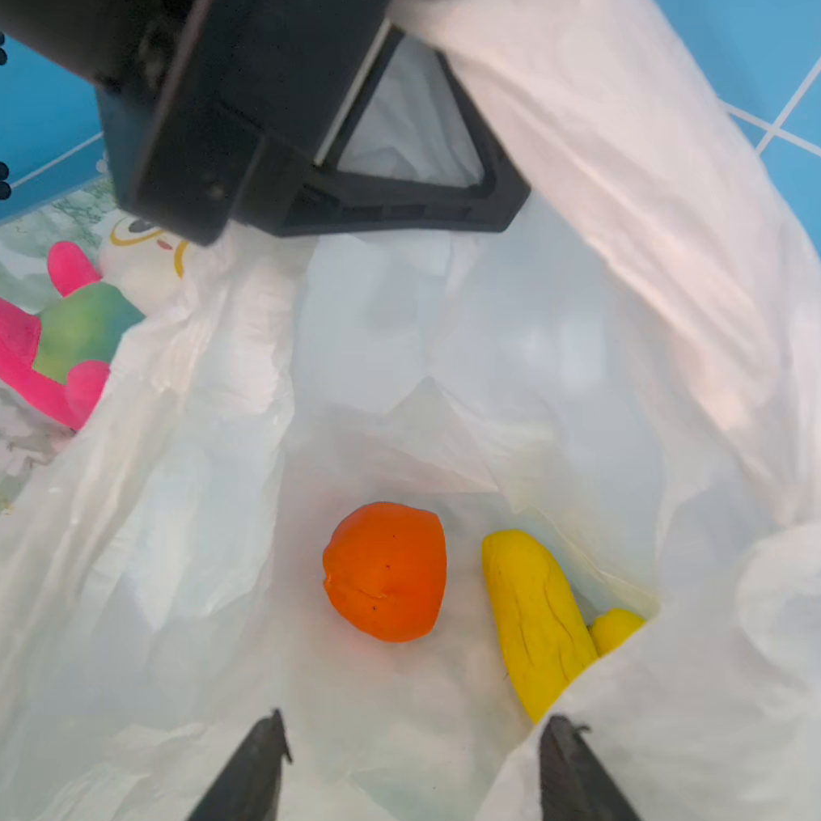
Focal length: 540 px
Q1. Suppose the pink plush toy stays put and the orange fruit @ (x=386, y=556) gets nudged toward it. Seen from the camera, does the orange fruit @ (x=386, y=556) slide left or right?
A1. Left.

Q2. Which way should the gripper drift, left or right, to steer clear of the pink plush toy?
A2. Right.

